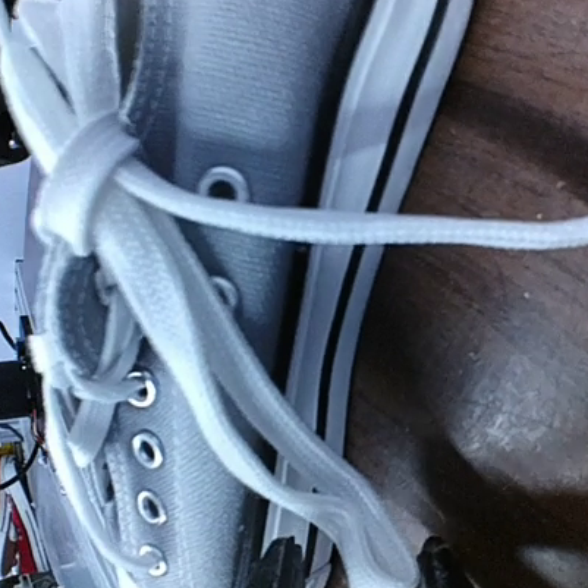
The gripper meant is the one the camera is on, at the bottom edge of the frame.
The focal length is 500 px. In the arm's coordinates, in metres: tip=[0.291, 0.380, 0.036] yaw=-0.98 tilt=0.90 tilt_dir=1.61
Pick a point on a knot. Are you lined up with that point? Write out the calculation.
Knot: at (98, 148)
Spot straight below the gripper: (357, 559)
Gap right in the image ≈ -0.002 m
Gap up in the image ≈ 0.076 m
Image right, in the arm's axes = (cos(yaw), sin(yaw)) = (cos(-0.98), sin(-0.98)) = (0.557, -0.830)
Image up, in the arm's axes = (-sin(yaw), cos(yaw)) = (0.830, 0.557)
Move = gap right × image right + gap up × image up = -0.002 × (0.557, -0.830) + 0.076 × (0.830, 0.557) = (0.062, 0.044) m
Target = tip + move = (0.291, 0.380) + (0.062, 0.044) = (0.353, 0.424) m
Distance to move = √(0.062² + 0.044²) = 0.076 m
Lined up (within 0.02 m)? 0.076 ≥ 0.02, so no
